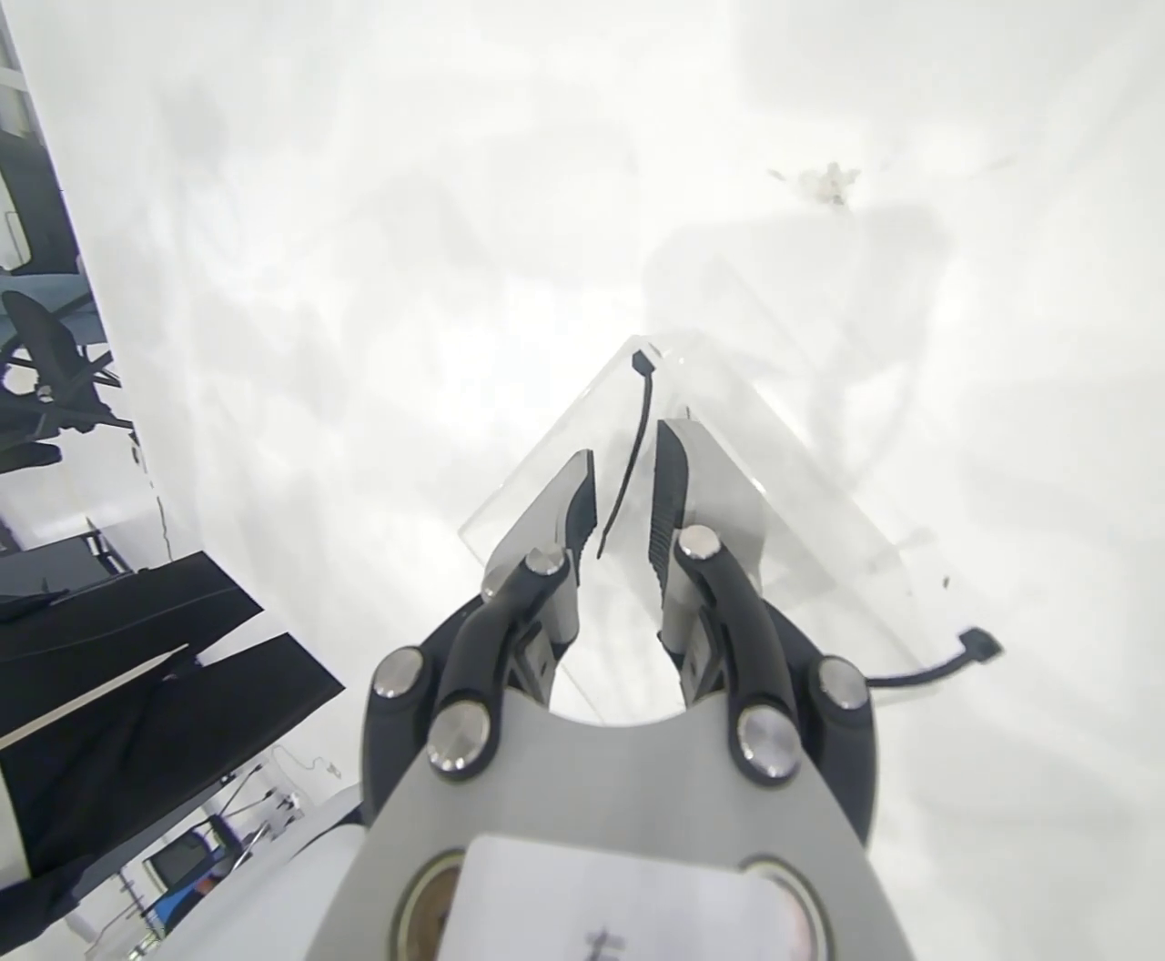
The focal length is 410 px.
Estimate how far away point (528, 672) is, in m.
0.078
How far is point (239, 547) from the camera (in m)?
0.350
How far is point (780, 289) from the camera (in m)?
0.111
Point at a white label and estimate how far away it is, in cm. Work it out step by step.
Location: (523, 902)
Edges: (454, 898), (785, 898)
Apparent size = 785 − 454 = 331 px
Actual size ≈ 3.9 cm
Distance = focal length × actual size ÷ apparent size = 410 × 3.9 ÷ 331 = 4.8 cm
